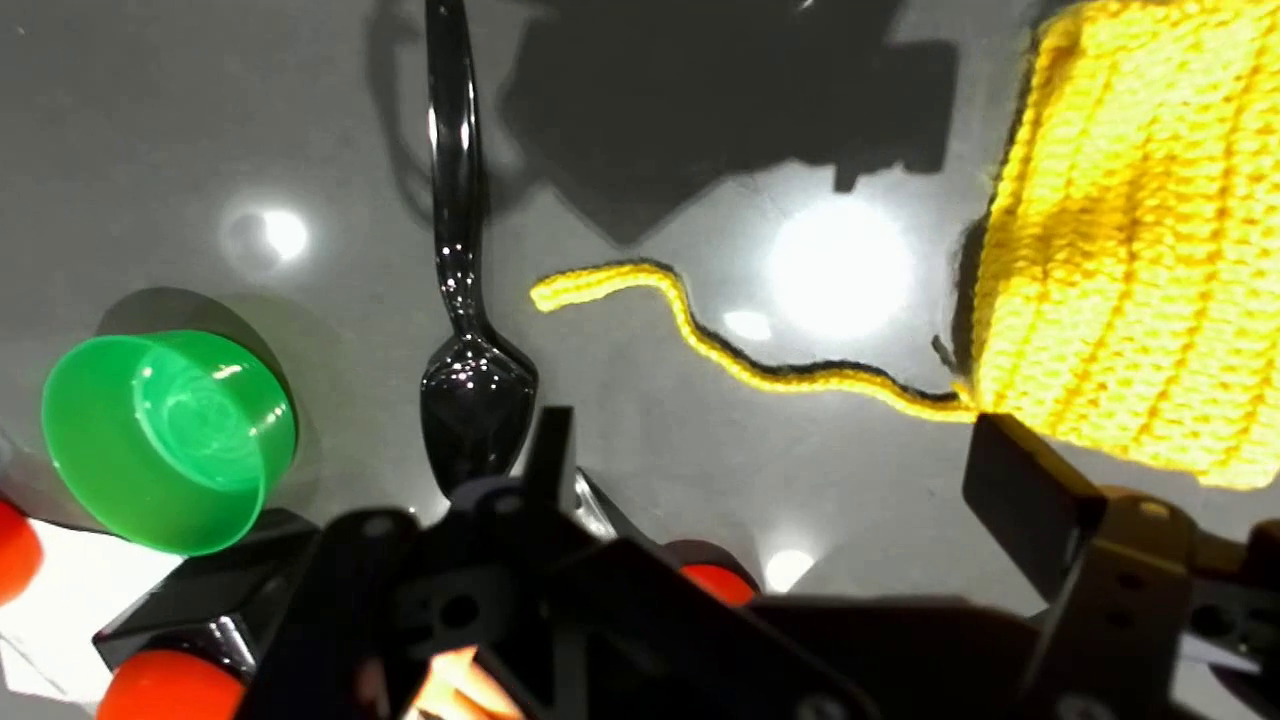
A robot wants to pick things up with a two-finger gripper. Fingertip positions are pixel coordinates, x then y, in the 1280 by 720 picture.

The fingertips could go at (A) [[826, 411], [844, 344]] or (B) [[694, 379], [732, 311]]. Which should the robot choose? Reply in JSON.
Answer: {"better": "B", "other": "off_balance"}

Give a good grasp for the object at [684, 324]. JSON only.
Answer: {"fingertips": [[723, 391], [745, 326]]}

